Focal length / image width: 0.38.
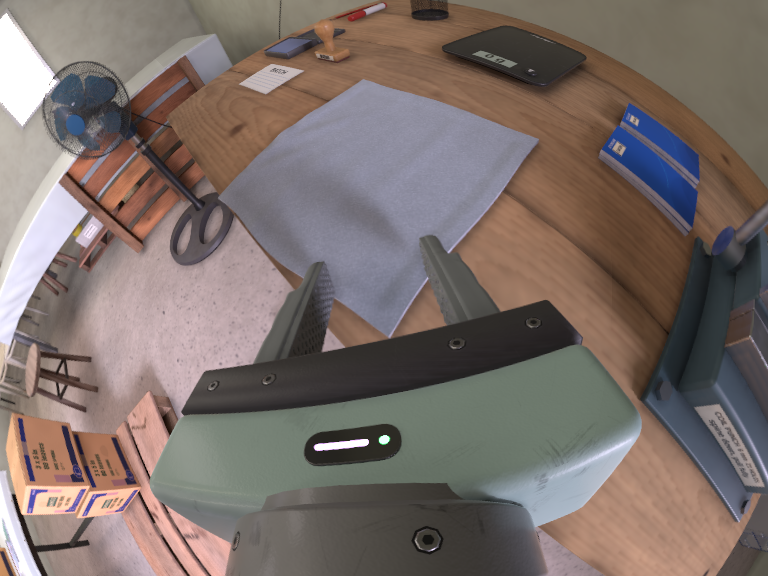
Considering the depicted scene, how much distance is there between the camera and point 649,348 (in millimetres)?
154

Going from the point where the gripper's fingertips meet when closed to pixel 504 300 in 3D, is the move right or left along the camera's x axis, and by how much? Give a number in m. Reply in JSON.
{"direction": "right", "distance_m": 0.089}

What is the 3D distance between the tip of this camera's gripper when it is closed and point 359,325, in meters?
0.044

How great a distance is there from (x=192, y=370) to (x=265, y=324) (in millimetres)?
422

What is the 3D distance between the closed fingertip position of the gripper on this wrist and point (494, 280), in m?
0.085

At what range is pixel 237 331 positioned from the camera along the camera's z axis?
1058 mm

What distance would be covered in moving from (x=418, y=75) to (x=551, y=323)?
1.260 ft

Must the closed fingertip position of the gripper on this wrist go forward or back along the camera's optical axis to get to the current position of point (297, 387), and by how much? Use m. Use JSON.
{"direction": "back", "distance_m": 0.118}

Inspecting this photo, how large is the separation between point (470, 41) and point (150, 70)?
2.154 meters

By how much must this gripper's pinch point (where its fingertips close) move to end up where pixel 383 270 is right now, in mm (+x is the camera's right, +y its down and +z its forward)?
(5, 2, 22)

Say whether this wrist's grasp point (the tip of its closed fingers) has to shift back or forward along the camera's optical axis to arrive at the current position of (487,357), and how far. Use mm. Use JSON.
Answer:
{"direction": "back", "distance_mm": 124}

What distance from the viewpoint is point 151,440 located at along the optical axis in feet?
2.598

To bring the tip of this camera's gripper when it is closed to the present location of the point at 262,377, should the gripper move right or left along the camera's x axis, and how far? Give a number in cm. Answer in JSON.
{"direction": "left", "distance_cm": 2.8}

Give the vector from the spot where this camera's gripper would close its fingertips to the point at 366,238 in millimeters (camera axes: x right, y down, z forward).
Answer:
(-8, -23, 34)

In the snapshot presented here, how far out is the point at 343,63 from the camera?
0.360 m

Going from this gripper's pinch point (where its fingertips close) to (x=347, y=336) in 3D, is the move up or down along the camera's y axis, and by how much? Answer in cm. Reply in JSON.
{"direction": "down", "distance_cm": 4.8}

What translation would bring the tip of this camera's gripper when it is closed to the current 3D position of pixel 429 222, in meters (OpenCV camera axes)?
(0.040, -0.036, 0.031)

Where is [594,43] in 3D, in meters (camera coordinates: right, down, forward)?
(0.506, -0.588, 0.384)

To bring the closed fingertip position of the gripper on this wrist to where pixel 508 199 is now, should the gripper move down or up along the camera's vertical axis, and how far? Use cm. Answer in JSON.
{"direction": "up", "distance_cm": 5.9}

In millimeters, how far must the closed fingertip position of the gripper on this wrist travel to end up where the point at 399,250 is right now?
33
